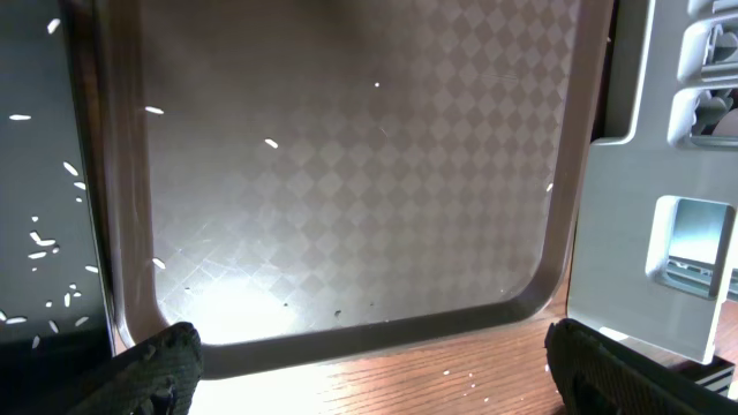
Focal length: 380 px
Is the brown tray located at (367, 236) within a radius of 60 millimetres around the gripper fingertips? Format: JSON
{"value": false}

